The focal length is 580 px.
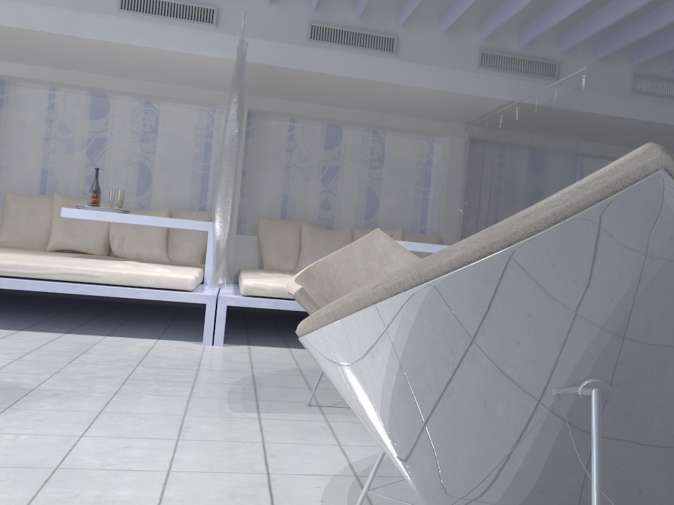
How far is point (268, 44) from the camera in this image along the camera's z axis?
4.47 m

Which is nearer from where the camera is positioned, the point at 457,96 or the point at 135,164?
the point at 457,96

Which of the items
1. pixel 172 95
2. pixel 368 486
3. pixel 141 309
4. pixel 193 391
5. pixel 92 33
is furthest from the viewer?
pixel 172 95

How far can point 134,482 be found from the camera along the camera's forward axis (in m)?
1.43

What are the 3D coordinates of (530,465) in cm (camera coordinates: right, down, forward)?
(27, 30, 83)

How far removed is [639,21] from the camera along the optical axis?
4430 mm

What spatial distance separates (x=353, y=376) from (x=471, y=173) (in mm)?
4868

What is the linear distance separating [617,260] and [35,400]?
2.00 metres

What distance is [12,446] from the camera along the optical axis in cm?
160

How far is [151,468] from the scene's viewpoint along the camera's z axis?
1.53 metres

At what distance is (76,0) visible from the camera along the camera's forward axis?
4221 millimetres

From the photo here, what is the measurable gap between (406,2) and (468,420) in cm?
419

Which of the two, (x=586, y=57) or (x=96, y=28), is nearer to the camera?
(x=96, y=28)

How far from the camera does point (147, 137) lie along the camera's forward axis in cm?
547

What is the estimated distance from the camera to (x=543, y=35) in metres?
4.86

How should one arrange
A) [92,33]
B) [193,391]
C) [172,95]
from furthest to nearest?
[172,95] → [92,33] → [193,391]

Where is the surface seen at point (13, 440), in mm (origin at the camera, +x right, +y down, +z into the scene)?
(-910, 529, 1642)

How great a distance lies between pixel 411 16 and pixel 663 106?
7.74 feet

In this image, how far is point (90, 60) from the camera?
4.78 m

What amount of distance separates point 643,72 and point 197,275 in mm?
4138

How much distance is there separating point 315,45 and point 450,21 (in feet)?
3.43

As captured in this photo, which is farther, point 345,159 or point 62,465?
point 345,159

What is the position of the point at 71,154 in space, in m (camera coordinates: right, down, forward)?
(-2.44, -0.90, 5.36)
